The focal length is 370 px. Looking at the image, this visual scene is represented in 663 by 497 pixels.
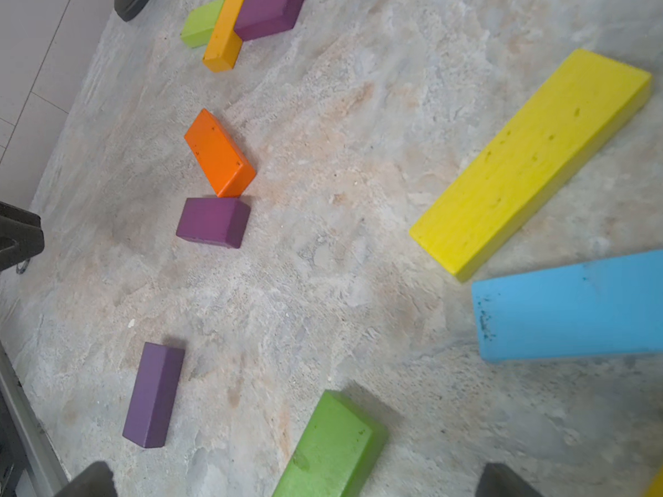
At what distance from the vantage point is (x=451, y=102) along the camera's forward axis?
0.199 meters

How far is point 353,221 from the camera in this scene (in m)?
0.208

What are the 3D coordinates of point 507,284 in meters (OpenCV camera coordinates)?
(0.064, 0.013, 0.144)

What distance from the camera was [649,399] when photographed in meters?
0.125

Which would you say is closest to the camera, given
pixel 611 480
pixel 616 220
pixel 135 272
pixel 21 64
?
pixel 611 480

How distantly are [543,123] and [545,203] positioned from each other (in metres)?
0.029

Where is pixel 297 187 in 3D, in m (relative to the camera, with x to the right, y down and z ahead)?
(-0.023, -0.036, 0.240)

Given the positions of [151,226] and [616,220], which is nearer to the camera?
[616,220]

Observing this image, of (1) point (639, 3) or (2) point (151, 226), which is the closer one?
(1) point (639, 3)

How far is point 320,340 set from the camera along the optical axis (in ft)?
0.639

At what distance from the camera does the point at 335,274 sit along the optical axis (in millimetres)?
203

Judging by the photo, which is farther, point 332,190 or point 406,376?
point 332,190

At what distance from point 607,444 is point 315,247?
0.146 metres

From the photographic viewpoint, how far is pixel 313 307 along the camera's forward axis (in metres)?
0.204

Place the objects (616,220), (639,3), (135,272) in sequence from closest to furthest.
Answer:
(616,220)
(639,3)
(135,272)

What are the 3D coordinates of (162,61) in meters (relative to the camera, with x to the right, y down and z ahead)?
(-0.198, -0.202, 0.425)

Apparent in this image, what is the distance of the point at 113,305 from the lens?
322 millimetres

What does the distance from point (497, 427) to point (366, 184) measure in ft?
0.409

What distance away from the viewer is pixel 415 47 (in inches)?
8.77

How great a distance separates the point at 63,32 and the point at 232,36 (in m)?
0.512

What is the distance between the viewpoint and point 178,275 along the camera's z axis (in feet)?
0.924

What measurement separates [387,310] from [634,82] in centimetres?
12.0

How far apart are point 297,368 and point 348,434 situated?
1.90 inches
